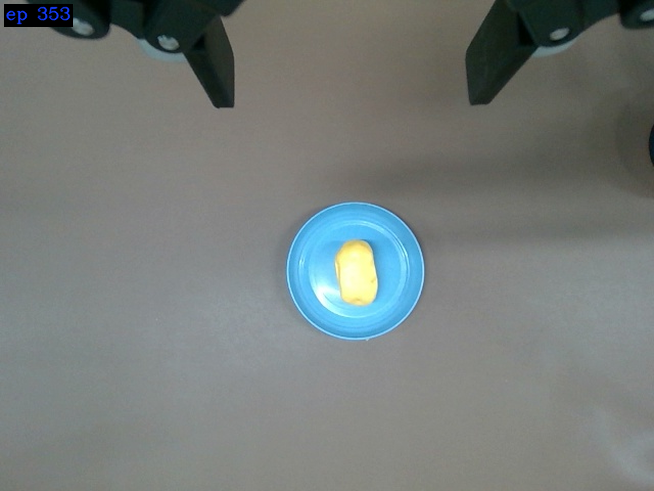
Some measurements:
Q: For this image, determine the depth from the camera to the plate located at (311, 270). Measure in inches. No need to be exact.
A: In camera coordinates, the plate located at (311, 270) has a depth of 23 inches.
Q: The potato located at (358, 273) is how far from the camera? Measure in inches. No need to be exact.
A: The potato located at (358, 273) appears at a camera distance of 21 inches.
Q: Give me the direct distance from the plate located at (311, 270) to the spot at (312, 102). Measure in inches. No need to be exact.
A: Taking depth into account, the plate located at (311, 270) and the spot at (312, 102) are 10 inches apart.
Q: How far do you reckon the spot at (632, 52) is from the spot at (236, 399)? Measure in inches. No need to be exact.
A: A straight line from the spot at (632, 52) to the spot at (236, 399) would be 32 inches long.
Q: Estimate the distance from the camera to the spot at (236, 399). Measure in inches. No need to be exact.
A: Relative to the camera, the spot at (236, 399) sits at a depth of 22 inches.
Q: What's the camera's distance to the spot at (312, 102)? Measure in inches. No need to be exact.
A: Along the camera's viewing axis, the spot at (312, 102) is 24 inches out.
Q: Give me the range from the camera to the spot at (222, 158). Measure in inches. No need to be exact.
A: From where the picture was taken, the spot at (222, 158) is about 24 inches away.
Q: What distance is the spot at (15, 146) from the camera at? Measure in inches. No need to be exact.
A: The z-distance from the camera to the spot at (15, 146) is 24 inches.
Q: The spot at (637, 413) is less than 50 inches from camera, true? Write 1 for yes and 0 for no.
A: 1
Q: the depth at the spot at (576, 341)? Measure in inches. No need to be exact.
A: In camera coordinates, the spot at (576, 341) has a depth of 22 inches.
